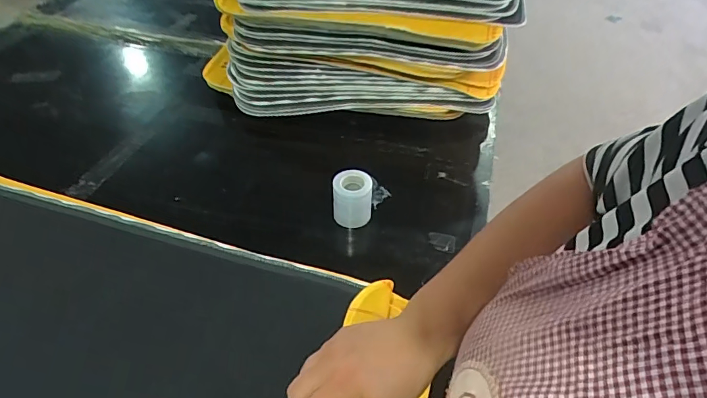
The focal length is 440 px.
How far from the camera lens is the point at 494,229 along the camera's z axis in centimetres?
40.7

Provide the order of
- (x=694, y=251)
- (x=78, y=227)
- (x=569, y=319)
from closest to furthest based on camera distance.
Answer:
(x=694, y=251) < (x=569, y=319) < (x=78, y=227)

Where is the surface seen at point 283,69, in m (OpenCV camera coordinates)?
(-0.138, -0.254, 0.869)

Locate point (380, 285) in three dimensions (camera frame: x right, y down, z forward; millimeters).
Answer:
(28, 91, 462)

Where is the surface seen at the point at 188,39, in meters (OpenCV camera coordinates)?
(-0.421, -0.407, 1.127)

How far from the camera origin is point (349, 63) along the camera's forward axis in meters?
0.846

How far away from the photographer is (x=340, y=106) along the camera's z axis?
0.819 metres

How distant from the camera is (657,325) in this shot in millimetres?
179

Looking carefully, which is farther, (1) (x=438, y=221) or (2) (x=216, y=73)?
(2) (x=216, y=73)

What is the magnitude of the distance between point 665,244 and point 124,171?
0.753 meters

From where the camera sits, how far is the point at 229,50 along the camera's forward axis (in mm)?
938

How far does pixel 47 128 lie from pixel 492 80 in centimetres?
84.4

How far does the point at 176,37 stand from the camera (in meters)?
1.114

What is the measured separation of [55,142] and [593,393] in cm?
94.5

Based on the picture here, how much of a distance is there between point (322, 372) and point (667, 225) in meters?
0.275

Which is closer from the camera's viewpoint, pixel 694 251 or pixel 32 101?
pixel 694 251

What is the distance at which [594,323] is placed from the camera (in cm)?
20.3

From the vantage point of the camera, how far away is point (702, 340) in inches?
6.39

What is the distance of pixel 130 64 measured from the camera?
1.260 meters

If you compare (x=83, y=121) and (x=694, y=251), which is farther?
(x=83, y=121)

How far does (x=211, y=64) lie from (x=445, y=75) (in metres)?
0.472

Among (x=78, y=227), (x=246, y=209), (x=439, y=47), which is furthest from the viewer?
(x=439, y=47)

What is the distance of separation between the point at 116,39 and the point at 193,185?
0.814m
